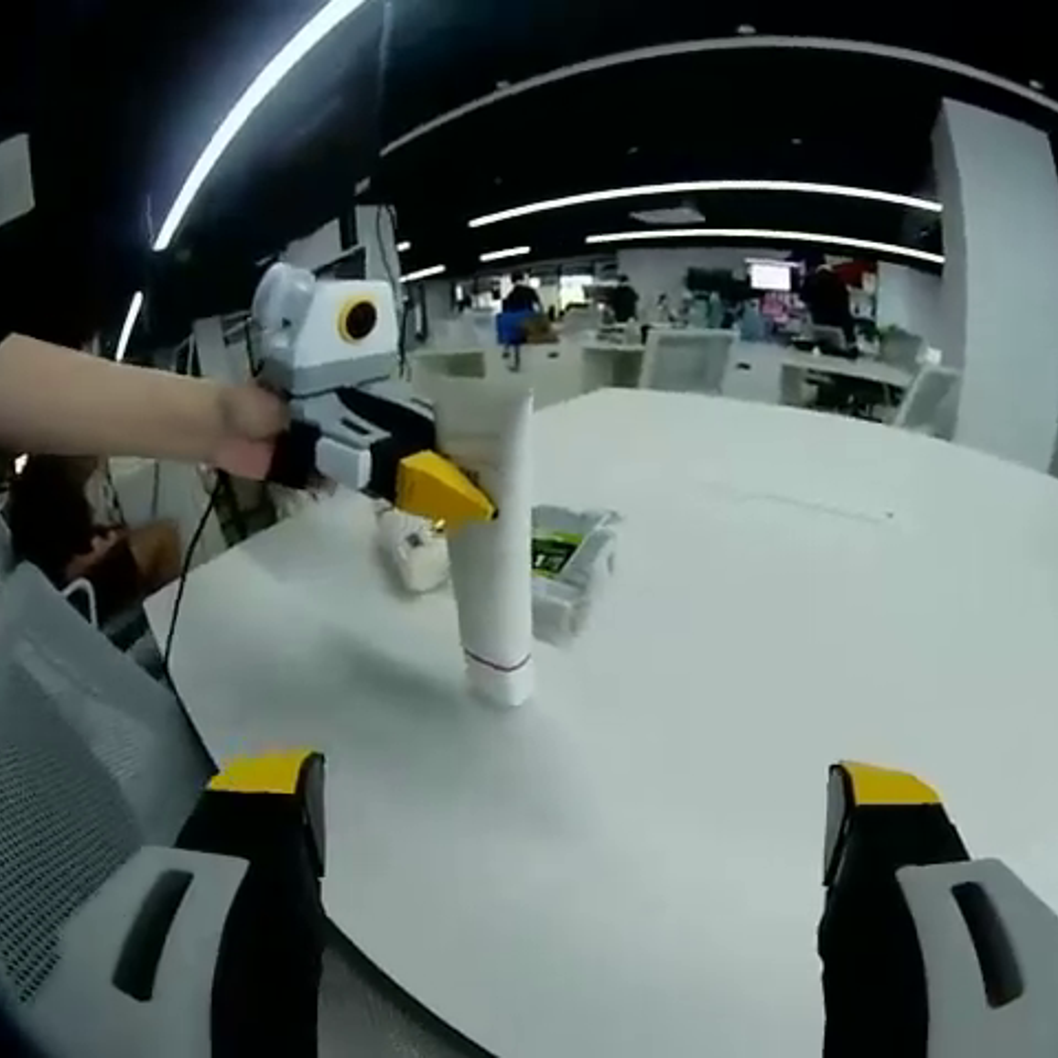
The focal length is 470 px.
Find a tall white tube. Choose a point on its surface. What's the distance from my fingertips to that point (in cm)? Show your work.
Where the fingertips would meet: pixel (595, 739), depth ≈ 12.8 cm
Tall white tube: pixel (481, 417), depth ≈ 20.1 cm
Ahead = object depth - fingertip depth = 20.1 - 12.8 = 7.3 cm
Right of the fingertips ≈ -4.5 cm
Down from the fingertips ≈ -11.4 cm
Total distance = sqrt(ahead^2 + right^2 + down^2) = sqrt(7.3^2 + (-4.5)^2 + (-11.4)^2) = 14.3 cm
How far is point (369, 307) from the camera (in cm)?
22.2
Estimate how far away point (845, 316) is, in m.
3.299
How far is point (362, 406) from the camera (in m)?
0.252
